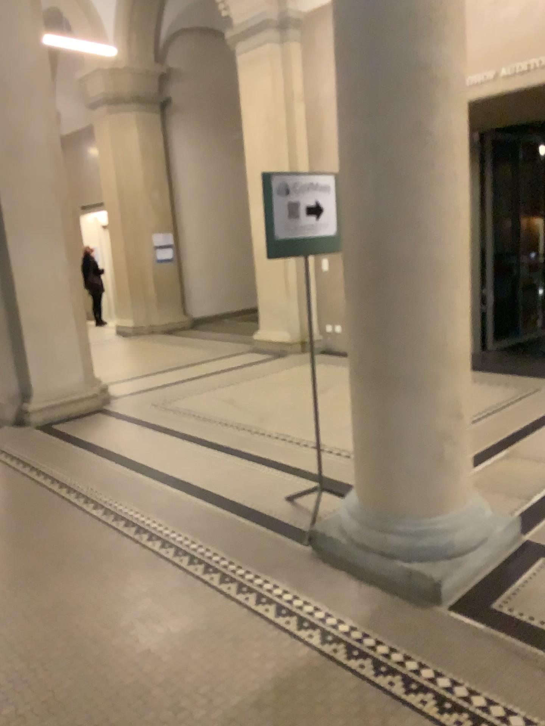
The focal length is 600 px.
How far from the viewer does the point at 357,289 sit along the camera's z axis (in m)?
2.52

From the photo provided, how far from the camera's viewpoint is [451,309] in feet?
8.05

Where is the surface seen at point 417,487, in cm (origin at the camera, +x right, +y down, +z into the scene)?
(63, 57, 258)

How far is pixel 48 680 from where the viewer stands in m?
2.14

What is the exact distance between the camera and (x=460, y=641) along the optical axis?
219 cm

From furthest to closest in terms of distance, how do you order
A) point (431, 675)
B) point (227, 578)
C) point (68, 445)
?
point (68, 445)
point (227, 578)
point (431, 675)

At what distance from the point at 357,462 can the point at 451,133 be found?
1.43 m

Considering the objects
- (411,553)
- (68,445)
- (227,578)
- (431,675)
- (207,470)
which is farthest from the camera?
(68,445)

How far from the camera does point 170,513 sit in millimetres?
3457

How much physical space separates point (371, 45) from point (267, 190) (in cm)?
79

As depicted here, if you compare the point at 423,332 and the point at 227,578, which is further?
the point at 227,578

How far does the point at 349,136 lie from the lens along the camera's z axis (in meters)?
2.39

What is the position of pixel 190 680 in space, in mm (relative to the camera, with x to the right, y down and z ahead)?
(-283, 1138, 2092)

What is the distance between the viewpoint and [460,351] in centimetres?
250

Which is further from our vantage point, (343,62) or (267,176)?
(267,176)

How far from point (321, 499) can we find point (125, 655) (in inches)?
57.8

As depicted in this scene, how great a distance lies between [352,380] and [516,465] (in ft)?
5.61

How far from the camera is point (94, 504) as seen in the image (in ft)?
12.0

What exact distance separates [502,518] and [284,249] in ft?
5.32

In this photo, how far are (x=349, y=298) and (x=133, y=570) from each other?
1.63 meters

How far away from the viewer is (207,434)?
15.7ft

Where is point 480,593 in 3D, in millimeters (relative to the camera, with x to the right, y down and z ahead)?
(855, 976, 2459)

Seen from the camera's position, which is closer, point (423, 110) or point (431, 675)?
point (431, 675)
